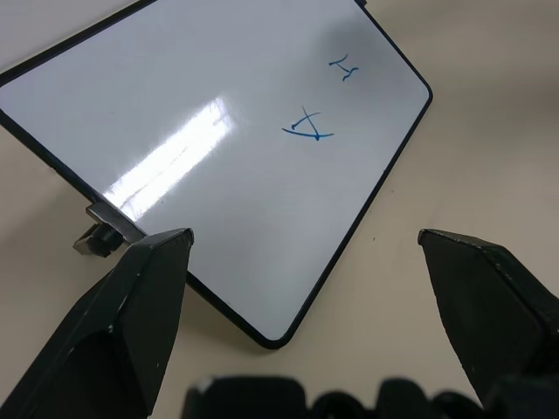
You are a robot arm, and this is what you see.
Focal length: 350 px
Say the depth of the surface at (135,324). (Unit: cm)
6.4
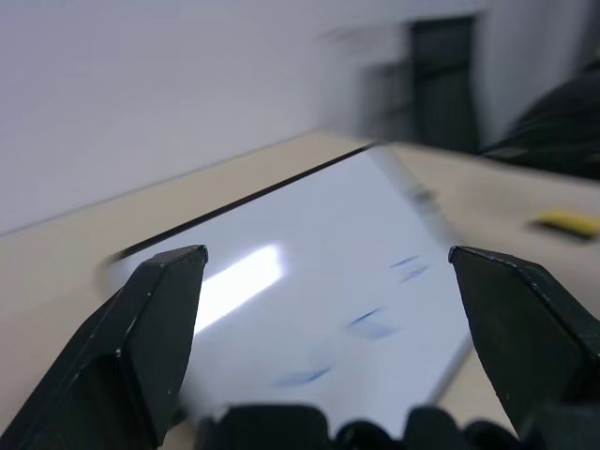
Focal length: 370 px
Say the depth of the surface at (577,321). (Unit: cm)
6.4
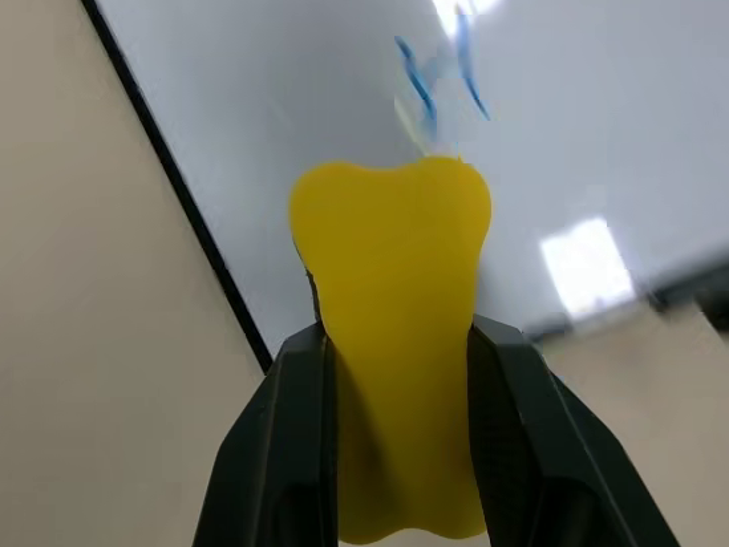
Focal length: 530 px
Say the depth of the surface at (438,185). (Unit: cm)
8.9
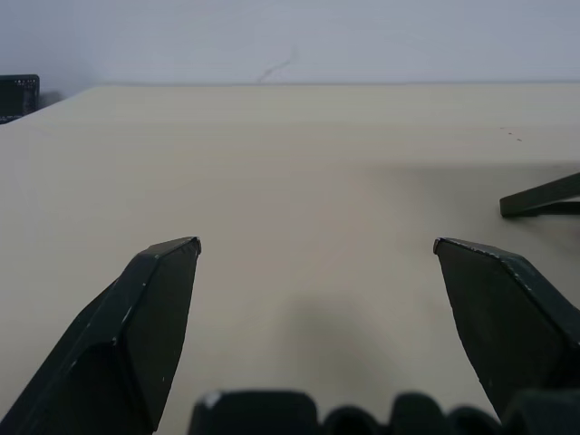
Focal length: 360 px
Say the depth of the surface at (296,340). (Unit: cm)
14.3
